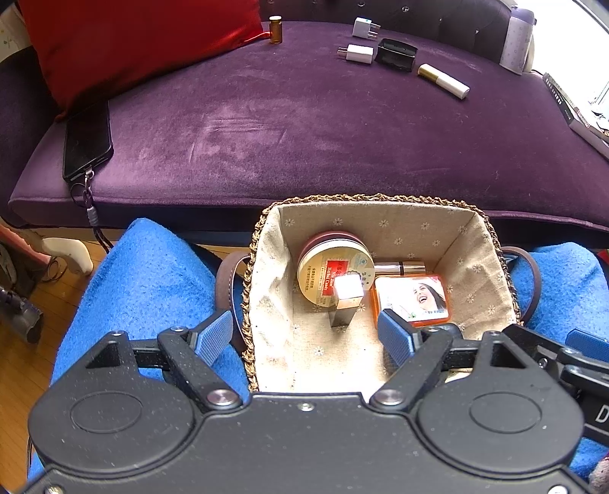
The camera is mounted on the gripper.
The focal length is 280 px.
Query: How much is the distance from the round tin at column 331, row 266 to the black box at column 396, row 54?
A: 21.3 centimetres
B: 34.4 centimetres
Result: B
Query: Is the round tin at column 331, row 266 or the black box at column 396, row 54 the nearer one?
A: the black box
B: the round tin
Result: B
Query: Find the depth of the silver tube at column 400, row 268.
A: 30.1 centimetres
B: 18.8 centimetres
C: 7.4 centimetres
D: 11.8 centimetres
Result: A
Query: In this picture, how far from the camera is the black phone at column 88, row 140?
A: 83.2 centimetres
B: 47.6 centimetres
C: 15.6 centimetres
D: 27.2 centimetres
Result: D
